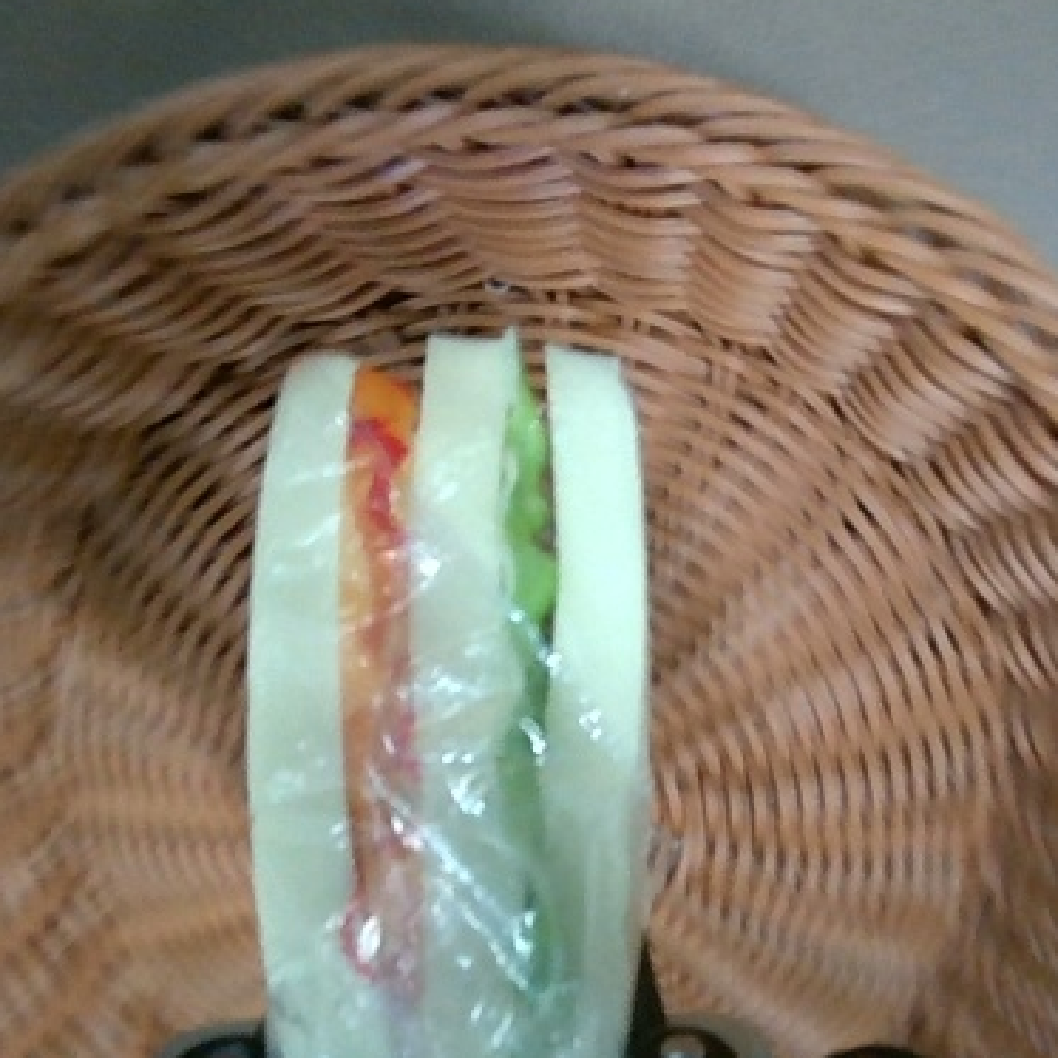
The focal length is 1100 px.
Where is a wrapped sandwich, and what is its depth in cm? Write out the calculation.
Location: (452, 801)
Endpoints: (251, 804), (648, 804)
Apparent size = 648 - 251 = 397 px
Physical size ≈ 4.5 cm
Depth = focal length · physical size / apparent size = 1100 · 4.5 / 397 = 12.5 cm
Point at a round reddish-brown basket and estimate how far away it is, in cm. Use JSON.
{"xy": [934, 628], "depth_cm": 23.5}
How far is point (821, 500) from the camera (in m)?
0.231
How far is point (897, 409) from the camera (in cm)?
21.2
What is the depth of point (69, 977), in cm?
25.5
